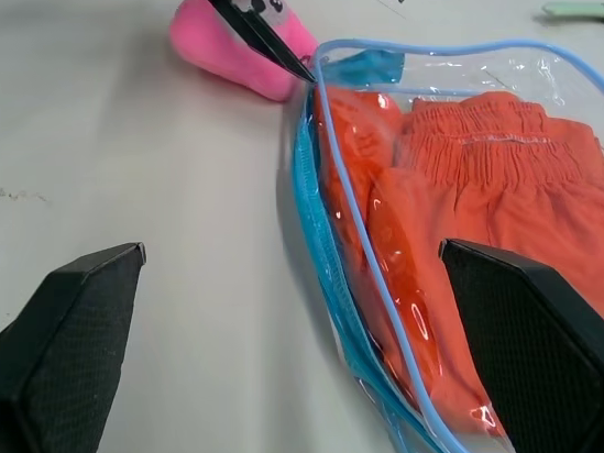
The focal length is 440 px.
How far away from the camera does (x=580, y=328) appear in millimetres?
65

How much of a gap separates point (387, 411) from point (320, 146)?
0.135 m

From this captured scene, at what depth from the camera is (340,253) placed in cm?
20.4

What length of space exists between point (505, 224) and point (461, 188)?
0.096 ft

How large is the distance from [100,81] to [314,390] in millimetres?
237

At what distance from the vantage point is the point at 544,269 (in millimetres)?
76

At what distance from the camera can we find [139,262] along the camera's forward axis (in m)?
0.097

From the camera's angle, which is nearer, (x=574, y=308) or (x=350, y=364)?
(x=574, y=308)

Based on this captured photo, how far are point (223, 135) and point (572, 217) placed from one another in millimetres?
201

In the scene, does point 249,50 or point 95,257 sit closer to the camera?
point 95,257

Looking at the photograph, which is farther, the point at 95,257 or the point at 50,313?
the point at 95,257

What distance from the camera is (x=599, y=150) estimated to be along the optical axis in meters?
0.282

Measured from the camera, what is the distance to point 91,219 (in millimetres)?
218

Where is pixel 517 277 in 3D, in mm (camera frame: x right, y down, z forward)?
(36, 9, 75)

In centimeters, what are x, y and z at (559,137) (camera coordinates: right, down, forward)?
(16.1, -5.6, 27.9)

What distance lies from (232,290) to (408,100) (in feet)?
0.642

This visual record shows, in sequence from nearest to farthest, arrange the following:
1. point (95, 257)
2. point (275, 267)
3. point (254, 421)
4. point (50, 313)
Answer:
1. point (50, 313)
2. point (95, 257)
3. point (254, 421)
4. point (275, 267)

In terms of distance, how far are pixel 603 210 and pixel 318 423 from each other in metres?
0.193

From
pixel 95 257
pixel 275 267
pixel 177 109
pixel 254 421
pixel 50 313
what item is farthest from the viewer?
pixel 177 109

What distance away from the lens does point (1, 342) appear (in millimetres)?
58

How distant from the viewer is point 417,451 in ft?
0.556

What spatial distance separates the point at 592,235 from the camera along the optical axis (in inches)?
9.26

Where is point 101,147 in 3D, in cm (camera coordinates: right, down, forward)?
(-11.8, -4.6, 24.7)
